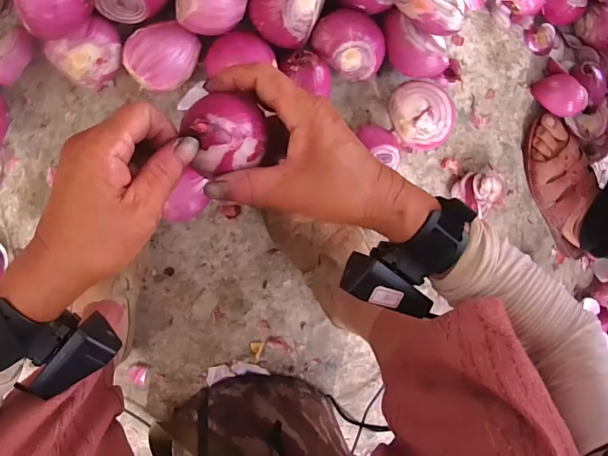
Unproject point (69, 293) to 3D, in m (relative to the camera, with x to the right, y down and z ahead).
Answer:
(-0.129, 0.038, 0.221)

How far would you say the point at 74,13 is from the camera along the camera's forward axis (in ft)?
0.992

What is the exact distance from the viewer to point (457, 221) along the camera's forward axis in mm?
288

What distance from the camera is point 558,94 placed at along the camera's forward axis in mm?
515

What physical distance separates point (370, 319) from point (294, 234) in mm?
123

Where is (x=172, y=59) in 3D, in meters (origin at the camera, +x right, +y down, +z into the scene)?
(-0.124, -0.165, 0.397)

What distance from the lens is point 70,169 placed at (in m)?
0.214

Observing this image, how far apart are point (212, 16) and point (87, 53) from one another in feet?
0.413

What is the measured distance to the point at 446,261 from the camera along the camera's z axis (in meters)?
0.293

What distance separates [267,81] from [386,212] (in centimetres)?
11.0

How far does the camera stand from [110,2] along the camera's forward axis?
1.135ft

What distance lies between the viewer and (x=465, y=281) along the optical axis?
0.294 metres

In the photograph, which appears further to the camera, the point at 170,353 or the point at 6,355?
the point at 170,353

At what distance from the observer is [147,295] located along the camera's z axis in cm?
52.0

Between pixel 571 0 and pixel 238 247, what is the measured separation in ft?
1.794

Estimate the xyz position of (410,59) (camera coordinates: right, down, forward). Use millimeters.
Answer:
(117, -172, 435)

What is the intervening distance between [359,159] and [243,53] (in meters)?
0.188

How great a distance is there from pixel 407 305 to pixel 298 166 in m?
0.133

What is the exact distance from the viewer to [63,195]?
0.215 m
